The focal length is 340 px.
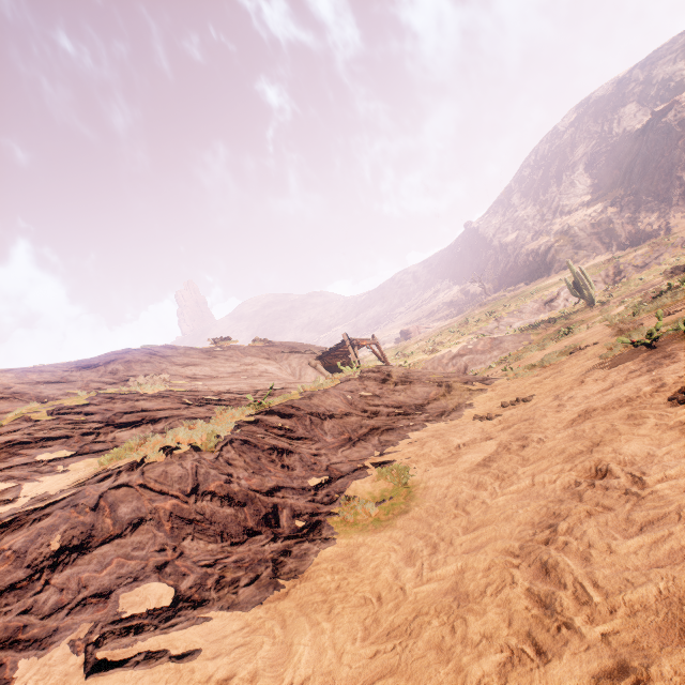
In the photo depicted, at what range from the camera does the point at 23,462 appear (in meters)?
5.97

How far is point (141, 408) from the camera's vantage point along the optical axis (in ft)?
28.2

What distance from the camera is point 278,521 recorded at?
14.9 feet

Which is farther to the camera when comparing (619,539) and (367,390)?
(367,390)

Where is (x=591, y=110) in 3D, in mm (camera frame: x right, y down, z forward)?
(56127, -52264, 77250)

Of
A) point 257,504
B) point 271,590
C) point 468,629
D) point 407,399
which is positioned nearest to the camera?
point 468,629

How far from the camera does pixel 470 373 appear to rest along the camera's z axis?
844 inches

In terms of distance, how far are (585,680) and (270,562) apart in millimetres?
3095

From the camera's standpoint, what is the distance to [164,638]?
2885mm

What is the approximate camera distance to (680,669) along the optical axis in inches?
56.4

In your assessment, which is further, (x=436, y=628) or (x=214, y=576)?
(x=214, y=576)

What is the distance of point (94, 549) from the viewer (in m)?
3.68

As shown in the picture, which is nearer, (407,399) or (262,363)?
(407,399)

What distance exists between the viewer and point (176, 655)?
2697mm

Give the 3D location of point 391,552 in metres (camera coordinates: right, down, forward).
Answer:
(0.51, 2.19, 3.57)

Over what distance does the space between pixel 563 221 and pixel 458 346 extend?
58.0m

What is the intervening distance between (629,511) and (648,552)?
1.66 ft

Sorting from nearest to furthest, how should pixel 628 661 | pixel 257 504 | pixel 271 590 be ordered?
1. pixel 628 661
2. pixel 271 590
3. pixel 257 504

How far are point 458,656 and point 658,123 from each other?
262 ft

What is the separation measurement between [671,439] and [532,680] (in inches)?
109

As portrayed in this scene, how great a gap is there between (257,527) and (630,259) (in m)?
41.2

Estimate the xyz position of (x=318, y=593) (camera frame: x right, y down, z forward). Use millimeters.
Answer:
(-229, 2382, 3250)

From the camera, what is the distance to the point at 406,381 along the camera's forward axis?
10703mm
